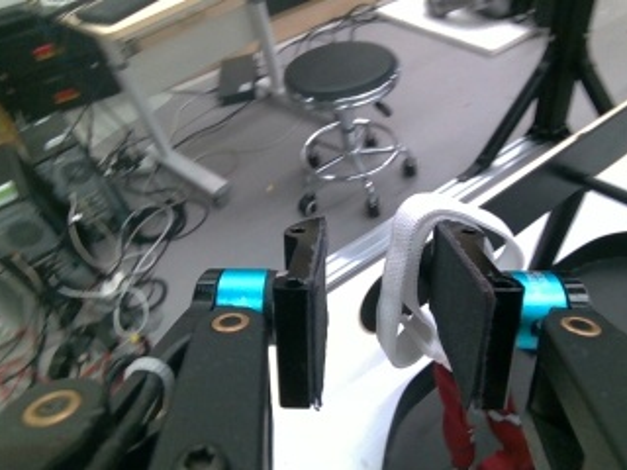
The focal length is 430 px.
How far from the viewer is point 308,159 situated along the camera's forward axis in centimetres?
146.8

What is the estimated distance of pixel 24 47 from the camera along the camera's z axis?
2.053 meters

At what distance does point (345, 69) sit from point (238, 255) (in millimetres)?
629

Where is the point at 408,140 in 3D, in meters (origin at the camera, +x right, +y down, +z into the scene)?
(0.363, -0.362, 1.602)

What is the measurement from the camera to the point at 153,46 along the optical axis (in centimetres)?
149.5

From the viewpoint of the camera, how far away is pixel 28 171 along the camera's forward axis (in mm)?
1261

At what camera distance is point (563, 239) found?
0.207m

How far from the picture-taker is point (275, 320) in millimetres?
80

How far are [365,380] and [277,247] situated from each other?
3.393ft

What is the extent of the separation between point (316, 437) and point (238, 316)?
23.6cm

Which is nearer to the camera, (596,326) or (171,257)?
(596,326)

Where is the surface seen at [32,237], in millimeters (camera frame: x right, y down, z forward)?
(-759, 8, 1191)

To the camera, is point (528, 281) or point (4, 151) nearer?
point (528, 281)

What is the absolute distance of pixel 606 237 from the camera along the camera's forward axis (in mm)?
302

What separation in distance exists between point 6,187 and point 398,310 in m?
1.358

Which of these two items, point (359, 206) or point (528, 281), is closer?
point (528, 281)

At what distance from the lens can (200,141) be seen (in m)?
1.841

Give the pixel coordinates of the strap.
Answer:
(457, 431)
